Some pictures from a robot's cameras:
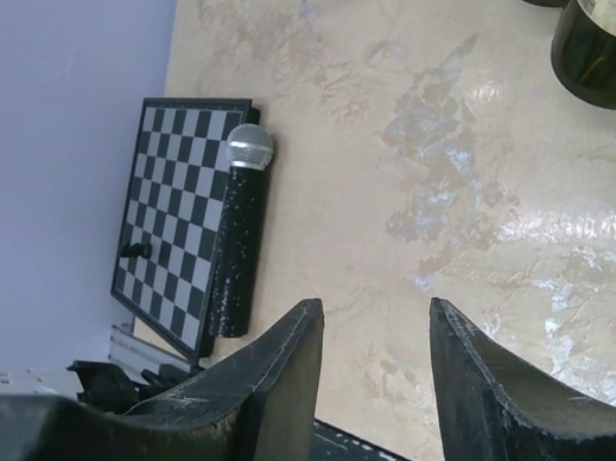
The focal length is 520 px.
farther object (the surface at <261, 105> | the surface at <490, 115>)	the surface at <261, 105>
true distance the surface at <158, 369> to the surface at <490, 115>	22 in
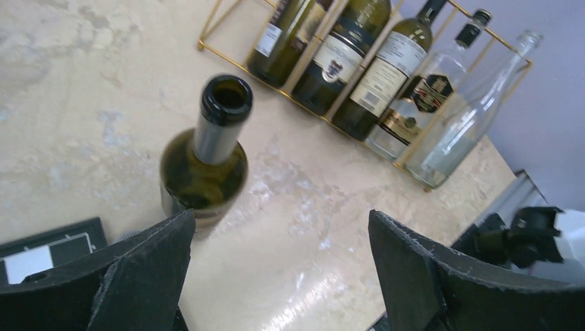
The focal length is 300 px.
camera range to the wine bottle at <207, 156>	8 in
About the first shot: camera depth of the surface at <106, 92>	34 in
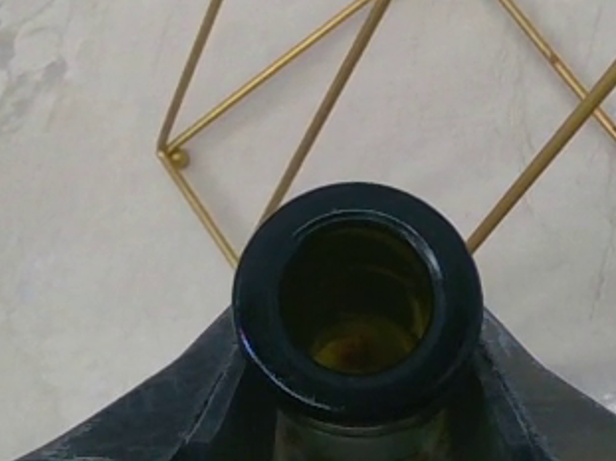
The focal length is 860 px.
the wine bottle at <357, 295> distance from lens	5 in
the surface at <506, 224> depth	16 in
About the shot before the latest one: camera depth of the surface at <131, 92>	17 in
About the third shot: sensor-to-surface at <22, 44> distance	21 in
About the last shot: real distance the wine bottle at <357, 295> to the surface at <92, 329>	15 in
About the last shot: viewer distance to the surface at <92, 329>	19 in
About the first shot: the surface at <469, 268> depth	15 in
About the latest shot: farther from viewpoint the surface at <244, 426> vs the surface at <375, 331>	the surface at <375, 331>
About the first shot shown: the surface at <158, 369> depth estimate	28 in
